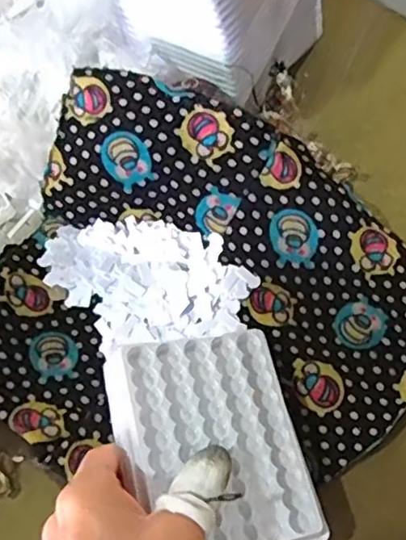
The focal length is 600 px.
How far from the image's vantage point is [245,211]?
385 mm

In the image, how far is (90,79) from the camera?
41.2 cm

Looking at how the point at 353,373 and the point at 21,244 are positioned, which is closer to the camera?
the point at 353,373

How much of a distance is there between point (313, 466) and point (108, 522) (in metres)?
0.134

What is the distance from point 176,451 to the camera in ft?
1.000

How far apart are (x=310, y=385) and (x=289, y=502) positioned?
75 millimetres

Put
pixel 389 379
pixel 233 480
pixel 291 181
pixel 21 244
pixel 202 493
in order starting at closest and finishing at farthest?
1. pixel 202 493
2. pixel 233 480
3. pixel 389 379
4. pixel 291 181
5. pixel 21 244

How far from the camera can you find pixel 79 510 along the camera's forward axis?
253 mm

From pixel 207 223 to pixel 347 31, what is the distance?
0.239 m

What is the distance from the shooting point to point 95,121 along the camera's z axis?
0.407 m

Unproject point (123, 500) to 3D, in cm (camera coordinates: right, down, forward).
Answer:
(-3.6, 10.4, 26.3)

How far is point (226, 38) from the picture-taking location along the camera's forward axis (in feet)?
1.331

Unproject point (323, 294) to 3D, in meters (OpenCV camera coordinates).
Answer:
(0.077, 0.016, 0.380)

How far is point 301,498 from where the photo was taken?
30.4cm

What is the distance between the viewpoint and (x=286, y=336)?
0.370m

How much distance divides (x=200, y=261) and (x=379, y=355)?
130 millimetres

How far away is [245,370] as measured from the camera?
1.101 ft

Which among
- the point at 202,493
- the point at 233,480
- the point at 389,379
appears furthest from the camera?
the point at 389,379

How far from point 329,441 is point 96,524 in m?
0.150

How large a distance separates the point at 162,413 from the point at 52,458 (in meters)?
0.082

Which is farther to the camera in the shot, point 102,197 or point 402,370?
point 102,197

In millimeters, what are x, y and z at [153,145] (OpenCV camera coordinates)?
(-30, -76, 395)

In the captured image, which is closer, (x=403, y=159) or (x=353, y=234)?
(x=353, y=234)
